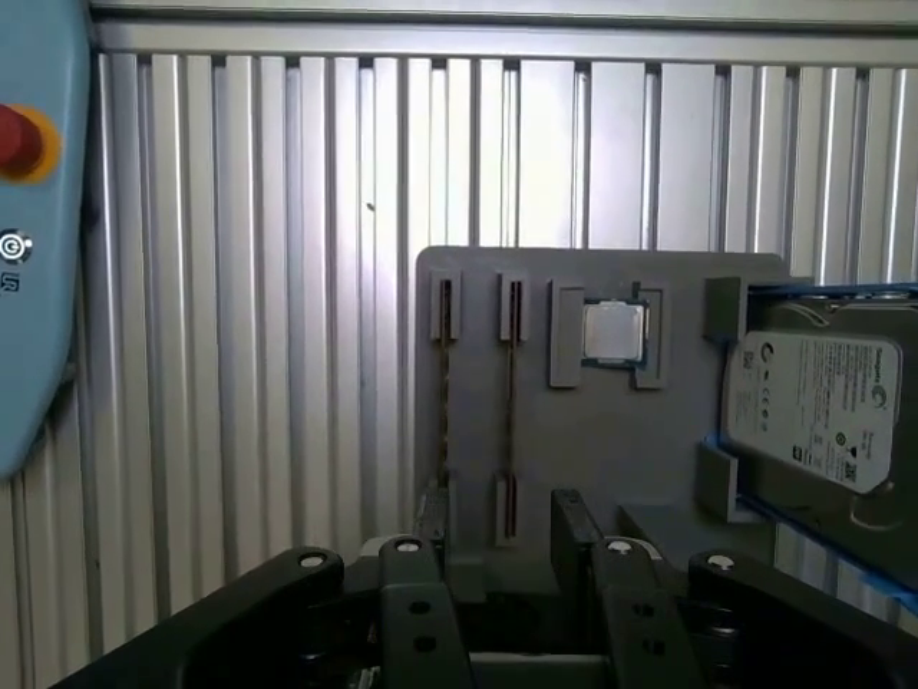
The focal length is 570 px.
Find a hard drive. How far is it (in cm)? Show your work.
Location: (811, 409)
Edges: (819, 289), (819, 537)
Apparent size = 537 − 289 = 248 px
True size ≈ 10.5 cm
Distance = focal length × true size / apparent size = 570 × 10.5 / 248 = 24.1 cm
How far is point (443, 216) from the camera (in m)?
0.32
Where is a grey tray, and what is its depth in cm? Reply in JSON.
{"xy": [646, 475], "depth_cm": 32.1}
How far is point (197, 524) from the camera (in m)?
0.33
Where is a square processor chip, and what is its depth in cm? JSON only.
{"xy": [616, 330], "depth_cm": 30.6}
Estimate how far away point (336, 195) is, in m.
0.31
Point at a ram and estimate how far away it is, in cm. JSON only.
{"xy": [512, 409], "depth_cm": 31.3}
